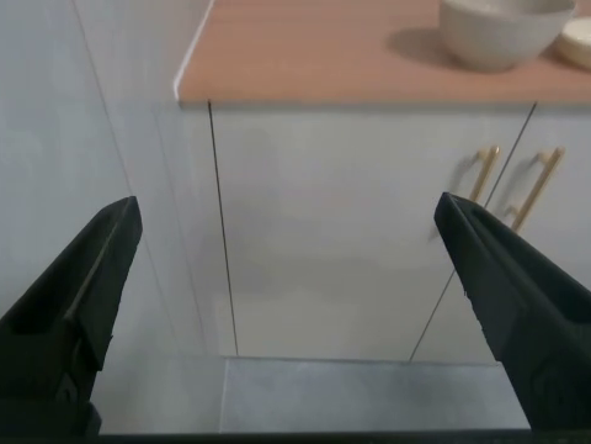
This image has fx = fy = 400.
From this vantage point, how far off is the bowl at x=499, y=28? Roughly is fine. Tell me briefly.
The depth of the bowl at x=499, y=28 is 0.45 m.
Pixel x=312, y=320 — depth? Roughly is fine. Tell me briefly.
Relative to the camera, pixel x=312, y=320 sits at a depth of 0.77 m.
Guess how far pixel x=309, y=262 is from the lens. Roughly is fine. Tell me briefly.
Along the camera's viewing axis, pixel x=309, y=262 is 0.66 m out.
